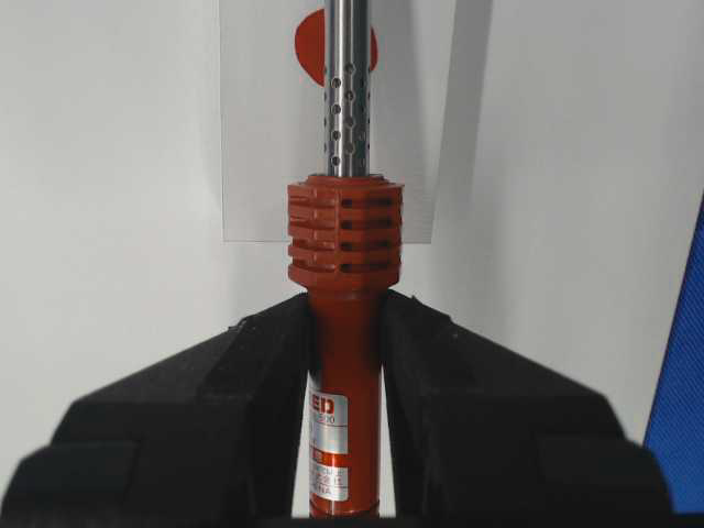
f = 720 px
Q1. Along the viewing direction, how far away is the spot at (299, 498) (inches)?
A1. 9.8 inches.

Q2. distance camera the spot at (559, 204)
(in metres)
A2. 0.210 metres.

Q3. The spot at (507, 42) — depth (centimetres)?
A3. 19.0 centimetres.

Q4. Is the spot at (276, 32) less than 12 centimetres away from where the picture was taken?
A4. No.

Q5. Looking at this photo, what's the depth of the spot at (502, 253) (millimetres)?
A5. 216 millimetres.

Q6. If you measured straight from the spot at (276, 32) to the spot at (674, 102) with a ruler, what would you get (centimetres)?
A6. 11.3 centimetres.

